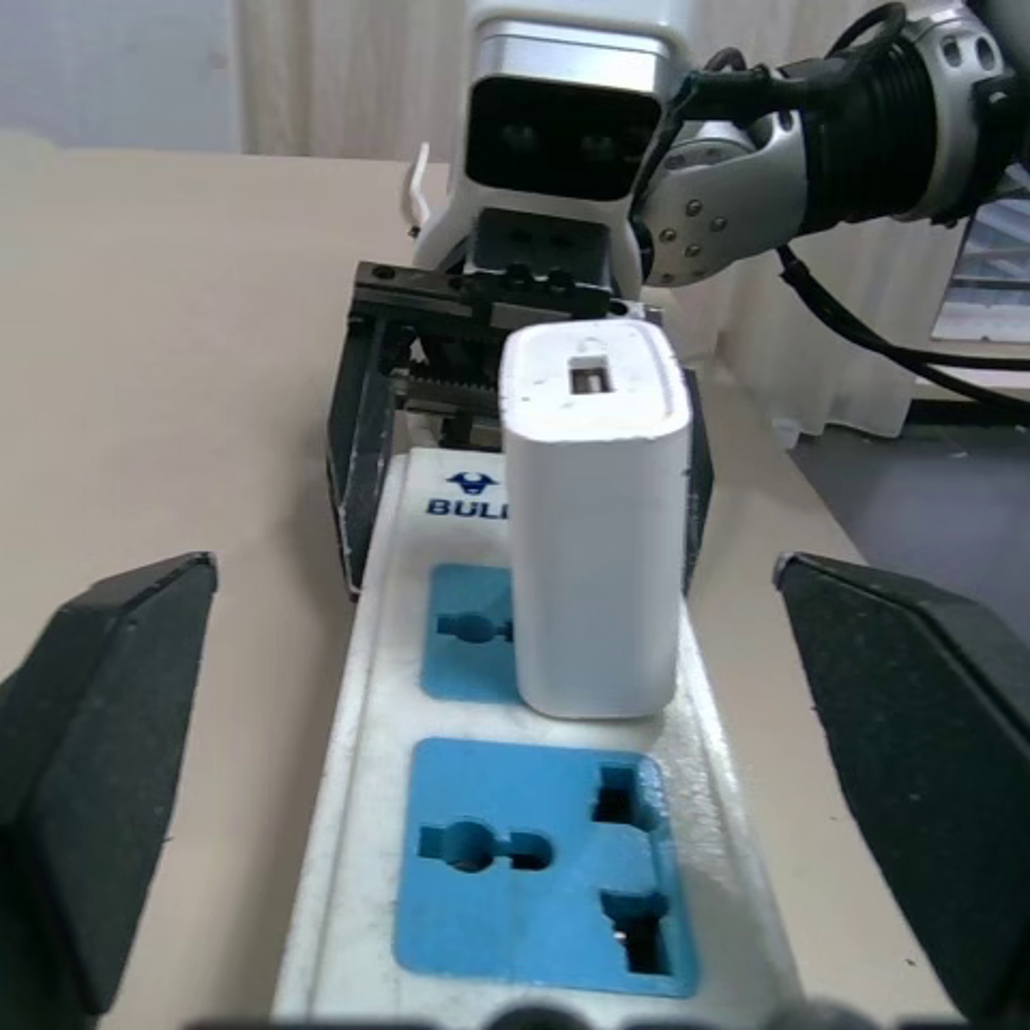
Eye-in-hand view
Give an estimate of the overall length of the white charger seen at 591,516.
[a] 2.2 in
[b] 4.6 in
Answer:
[a]
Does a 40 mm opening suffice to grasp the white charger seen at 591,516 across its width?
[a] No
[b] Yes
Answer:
[b]
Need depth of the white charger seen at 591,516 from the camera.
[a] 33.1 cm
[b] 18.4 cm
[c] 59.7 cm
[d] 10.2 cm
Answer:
[d]
